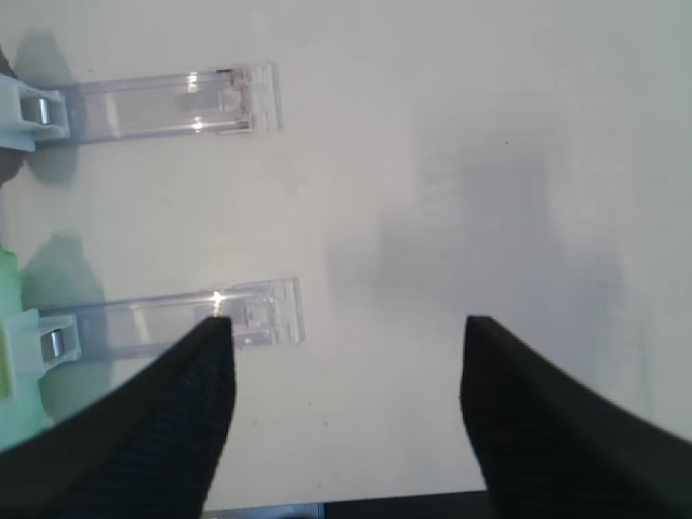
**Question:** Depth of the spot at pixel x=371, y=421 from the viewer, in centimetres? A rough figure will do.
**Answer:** 31 centimetres

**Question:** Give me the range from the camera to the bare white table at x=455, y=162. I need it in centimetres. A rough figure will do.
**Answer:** 31 centimetres

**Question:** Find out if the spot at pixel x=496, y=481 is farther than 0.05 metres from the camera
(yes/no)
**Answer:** Yes

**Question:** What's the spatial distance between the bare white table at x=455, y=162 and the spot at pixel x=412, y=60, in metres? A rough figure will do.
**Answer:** 0.06 metres

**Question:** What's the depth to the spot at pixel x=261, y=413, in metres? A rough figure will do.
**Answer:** 0.31 metres

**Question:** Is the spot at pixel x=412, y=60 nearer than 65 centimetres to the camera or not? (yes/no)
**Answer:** Yes

